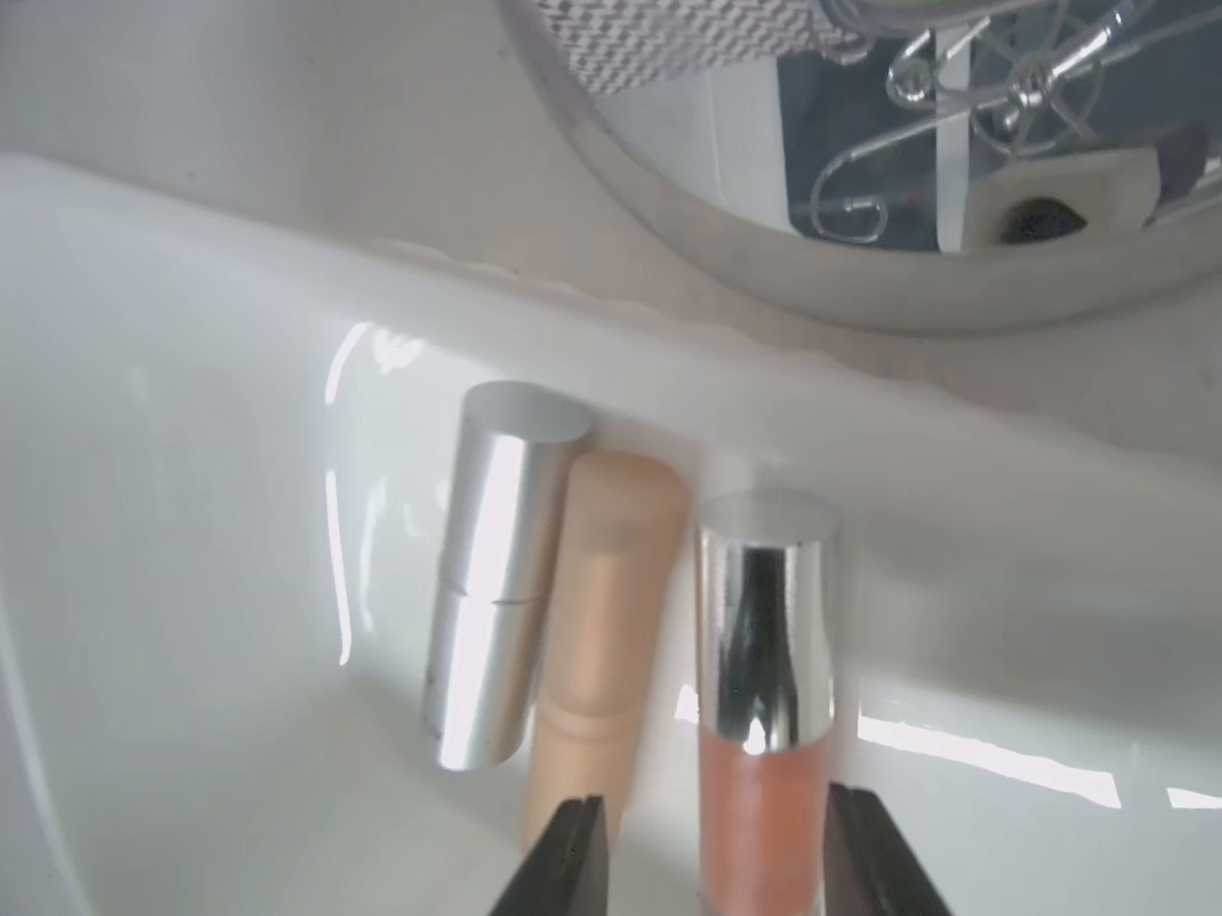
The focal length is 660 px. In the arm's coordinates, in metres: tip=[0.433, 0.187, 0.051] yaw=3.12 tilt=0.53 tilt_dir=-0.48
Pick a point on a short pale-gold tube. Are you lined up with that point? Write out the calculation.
Short pale-gold tube: at (627, 496)
Where the gripper would land: (743, 763)
Gap right in the picture ~ -0.026 m
Gap up in the picture ~ 0.035 m
Picture right, in the arm's axes = (cos(yaw), sin(yaw)) = (cos(3.12), sin(3.12)) = (-1.000, 0.022)
Picture up, in the arm's axes = (-sin(yaw), cos(yaw)) = (-0.022, -1.000)
Move = gap right * picture right + gap up * picture up = -0.026 * (-1.000, 0.022) + 0.035 * (-0.022, -1.000) = (0.025, -0.036) m
New position = tip + move = (0.433, 0.187) + (0.025, -0.036) = (0.458, 0.151) m
Length of the move = sqrt(0.025**2 + (-0.036)**2) = 0.044 m
Lined up (within 0.02 m)? 0.044 >= 0.02, so no
